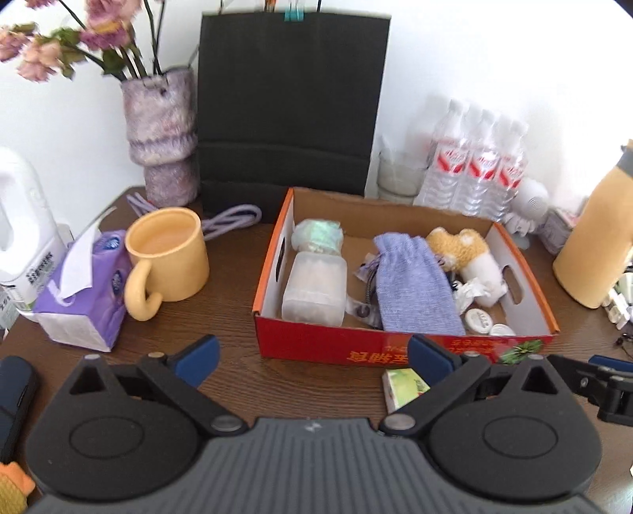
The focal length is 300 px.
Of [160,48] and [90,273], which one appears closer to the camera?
[90,273]

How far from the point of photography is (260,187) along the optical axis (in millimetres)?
434

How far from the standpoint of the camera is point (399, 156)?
468 millimetres

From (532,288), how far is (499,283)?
50 millimetres

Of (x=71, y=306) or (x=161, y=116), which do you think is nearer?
(x=71, y=306)

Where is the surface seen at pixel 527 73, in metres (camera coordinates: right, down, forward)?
(0.381, -0.340, 0.337)

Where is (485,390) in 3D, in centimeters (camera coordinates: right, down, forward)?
(5.6, 4.1, 7.9)

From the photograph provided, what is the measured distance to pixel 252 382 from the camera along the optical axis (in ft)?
0.882

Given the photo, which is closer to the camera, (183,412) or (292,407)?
(183,412)

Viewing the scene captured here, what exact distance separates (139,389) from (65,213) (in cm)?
87.5

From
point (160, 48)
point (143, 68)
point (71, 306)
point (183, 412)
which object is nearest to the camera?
point (183, 412)

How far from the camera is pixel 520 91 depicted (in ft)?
1.194

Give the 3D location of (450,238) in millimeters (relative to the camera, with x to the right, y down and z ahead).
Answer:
(191, -37, 384)

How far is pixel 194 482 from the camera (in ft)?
0.128

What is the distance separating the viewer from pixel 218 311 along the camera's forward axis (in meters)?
0.330

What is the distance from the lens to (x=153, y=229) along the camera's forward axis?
0.340 metres

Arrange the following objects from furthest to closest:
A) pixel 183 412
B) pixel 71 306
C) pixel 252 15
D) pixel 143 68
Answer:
pixel 143 68 > pixel 252 15 > pixel 71 306 > pixel 183 412

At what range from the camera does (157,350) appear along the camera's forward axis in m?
0.281

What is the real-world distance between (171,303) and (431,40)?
1.786 feet

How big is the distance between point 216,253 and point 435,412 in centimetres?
38.5

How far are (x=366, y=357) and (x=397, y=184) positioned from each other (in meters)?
0.302

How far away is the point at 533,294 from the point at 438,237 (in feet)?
0.514

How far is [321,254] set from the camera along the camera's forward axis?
352 mm
